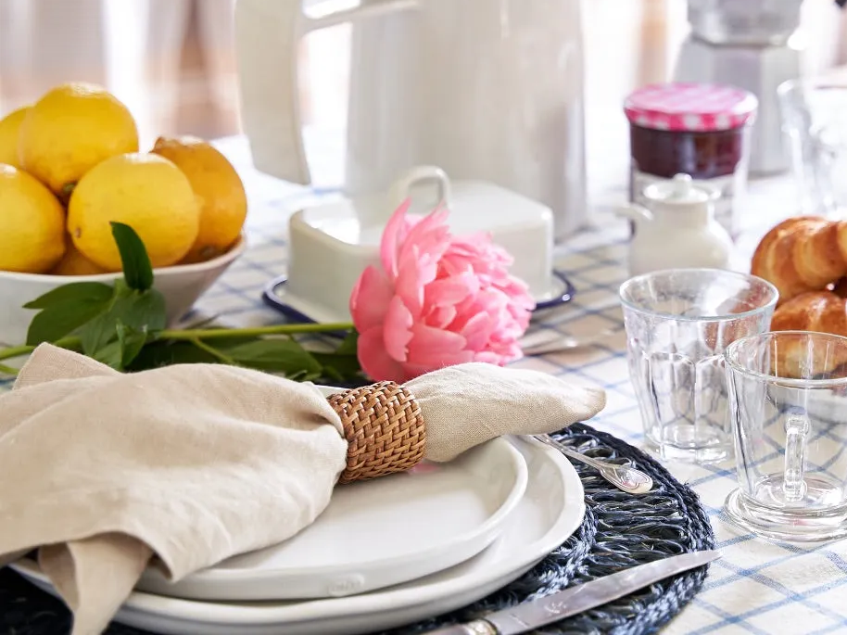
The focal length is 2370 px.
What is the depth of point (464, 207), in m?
1.407
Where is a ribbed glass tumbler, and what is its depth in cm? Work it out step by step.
Pixel: (689, 352)
Edges: (676, 459), (701, 268)
Apparent size = sqrt((701 - 676)^2 + (459 - 268)^2) = 193 px
True size: about 9.8 cm
Distance = focal length * true size / apparent size = 2370 * 9.8 / 193 = 120.3 cm
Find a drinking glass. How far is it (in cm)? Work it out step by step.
Pixel: (800, 433)
Edges: (795, 541), (804, 330)
Apparent size = sqrt((804 - 795)^2 + (541 - 330)^2) = 211 px
True size: about 10.0 cm
Distance = focal length * true size / apparent size = 2370 * 10.0 / 211 = 112.3 cm
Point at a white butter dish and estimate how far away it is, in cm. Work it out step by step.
Pixel: (365, 219)
Edges: (289, 257), (551, 214)
Apparent size = sqrt((551 - 289)^2 + (257 - 214)^2) = 266 px
True size: about 15.5 cm
Distance = focal length * true size / apparent size = 2370 * 15.5 / 266 = 138.1 cm
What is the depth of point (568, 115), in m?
1.526
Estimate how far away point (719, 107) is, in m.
1.507
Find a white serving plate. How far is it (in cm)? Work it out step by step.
Pixel: (372, 535)
Edges: (148, 591), (524, 478)
Apparent size = sqrt((524 - 148)^2 + (591 - 478)^2) = 393 px
True size: about 17.4 cm
Distance = focal length * true size / apparent size = 2370 * 17.4 / 393 = 104.9 cm
